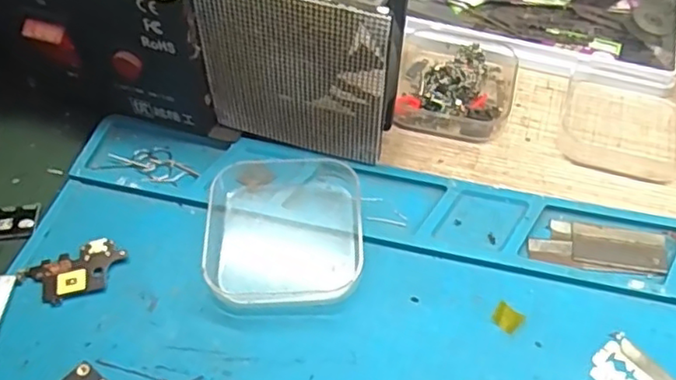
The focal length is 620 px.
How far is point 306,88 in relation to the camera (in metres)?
0.263

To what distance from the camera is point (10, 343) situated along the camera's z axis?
0.781 feet

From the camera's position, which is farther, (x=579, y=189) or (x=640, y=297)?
(x=579, y=189)

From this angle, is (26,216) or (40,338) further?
(26,216)

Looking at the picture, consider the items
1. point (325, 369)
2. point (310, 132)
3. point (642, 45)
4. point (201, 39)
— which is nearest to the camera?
point (325, 369)

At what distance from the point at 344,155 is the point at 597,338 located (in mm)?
131

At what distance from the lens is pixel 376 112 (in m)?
0.261

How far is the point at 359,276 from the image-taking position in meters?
0.251

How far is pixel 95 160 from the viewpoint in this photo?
0.289m

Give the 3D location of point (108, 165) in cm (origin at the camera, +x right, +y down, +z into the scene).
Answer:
(-10.4, -1.1, 28.8)

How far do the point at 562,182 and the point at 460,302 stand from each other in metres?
0.086

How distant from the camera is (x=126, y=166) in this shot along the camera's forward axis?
11.40 inches

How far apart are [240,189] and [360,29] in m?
0.089

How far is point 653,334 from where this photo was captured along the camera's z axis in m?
0.235

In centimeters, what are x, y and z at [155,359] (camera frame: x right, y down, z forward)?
(-6.8, 6.3, 23.4)

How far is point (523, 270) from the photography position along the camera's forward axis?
0.827ft

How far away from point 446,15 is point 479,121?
0.293 ft

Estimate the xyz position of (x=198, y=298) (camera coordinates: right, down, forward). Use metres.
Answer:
(-0.055, 0.043, 0.248)

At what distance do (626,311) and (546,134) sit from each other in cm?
10.1

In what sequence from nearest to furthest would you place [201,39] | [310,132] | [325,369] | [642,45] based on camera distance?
[325,369]
[201,39]
[310,132]
[642,45]

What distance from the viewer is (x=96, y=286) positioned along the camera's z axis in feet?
0.825

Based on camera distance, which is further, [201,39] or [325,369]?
[201,39]

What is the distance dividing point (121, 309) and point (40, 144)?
103mm
